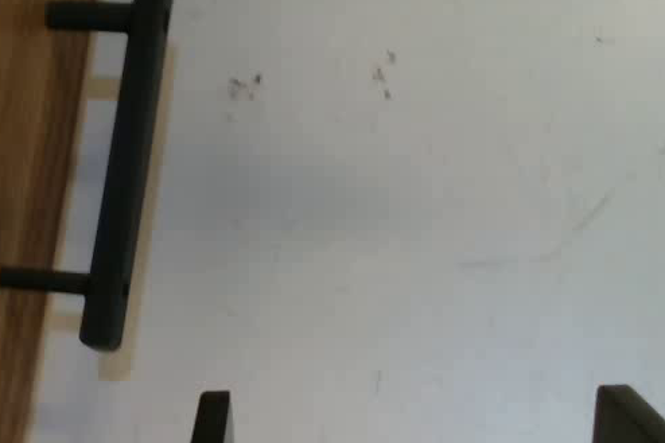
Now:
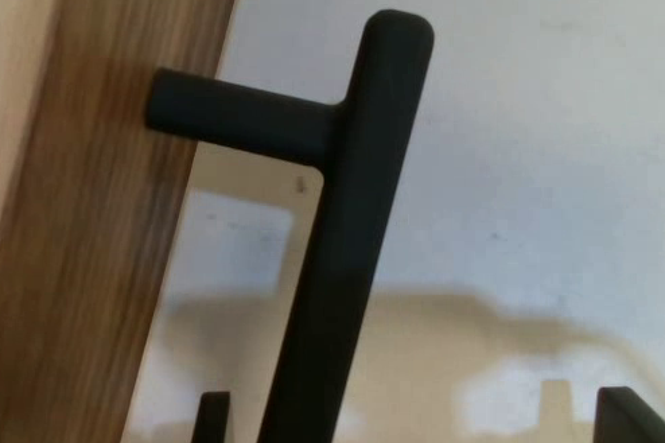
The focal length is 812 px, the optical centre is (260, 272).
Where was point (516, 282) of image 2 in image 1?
[524, 120]
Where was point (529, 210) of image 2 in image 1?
[523, 82]
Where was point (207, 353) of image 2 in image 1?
[353, 191]
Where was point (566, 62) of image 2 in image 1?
[527, 4]
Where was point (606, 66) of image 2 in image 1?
[549, 2]
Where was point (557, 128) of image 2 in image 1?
[530, 37]
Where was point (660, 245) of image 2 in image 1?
[599, 87]
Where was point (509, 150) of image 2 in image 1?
[505, 53]
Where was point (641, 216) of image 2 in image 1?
[586, 74]
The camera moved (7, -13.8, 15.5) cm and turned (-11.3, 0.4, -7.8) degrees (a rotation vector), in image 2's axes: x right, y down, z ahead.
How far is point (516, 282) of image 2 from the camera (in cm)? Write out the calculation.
Match in image 1: (524, 120)
Lens distortion: small
With the camera's turn undone = (524, 120) rotated by (11.3, -0.4, 7.8) degrees = (562, -13)
Disparity in y = -13 - 282 = -295 px
Pixels from centre = -13 - 272 = -285 px
Depth = (focal length × move down - pixels from centre × move ahead) / disparity = (812 × (-13.8) - (-285) × 15.5) / (-295) = (-11205.6 - (-4417.5)) / (-295) = -6788.1 / (-295) = 23.0 cm
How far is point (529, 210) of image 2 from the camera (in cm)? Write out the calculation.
Match in image 1: (523, 82)
Lens distortion: small
With the camera's turn undone = (523, 82) rotated by (11.3, -0.4, 7.8) degrees = (570, -55)
Disparity in y = -55 - 210 = -265 px
Pixels from centre = -55 - 272 = -327 px
Depth = (focal length × move down - pixels from centre × move ahead) / disparity = (812 × (-13.8) - (-327) × 15.5) / (-265) = (-11205.6 - (-5068.5)) / (-265) = -6137.1 / (-265) = 23.2 cm
